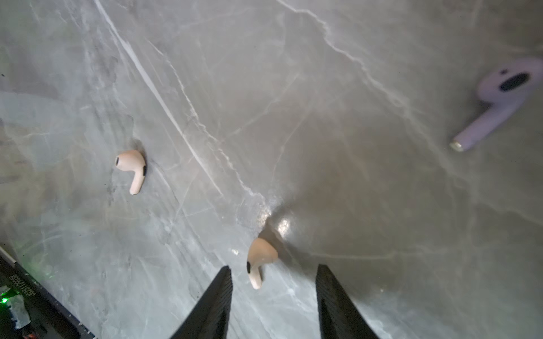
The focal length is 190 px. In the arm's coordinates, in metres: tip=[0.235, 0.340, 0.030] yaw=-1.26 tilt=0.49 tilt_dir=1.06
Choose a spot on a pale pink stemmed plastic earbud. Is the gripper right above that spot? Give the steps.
Pale pink stemmed plastic earbud: pixel (129, 161)
Going straight down, the gripper lands at: (283, 255)
Offset right in the image: about -0.107 m
Offset up in the image: about 0.050 m
Image right, in the arm's axes = (cos(yaw), sin(yaw)) = (cos(-1.26), sin(-1.26)) = (0.306, -0.952)
Image up, in the arm's axes = (-sin(yaw), cos(yaw)) = (0.952, 0.306)
Move = offset right * image right + offset up * image up = -0.107 * (0.306, -0.952) + 0.050 * (0.952, 0.306) = (0.015, 0.117) m
New position = tip + move = (0.235, 0.340) + (0.015, 0.117) = (0.250, 0.457) m
Distance to move = sqrt(0.015^2 + 0.117^2) = 0.118 m
Lined up (within 0.02 m)? 0.118 >= 0.02, so no
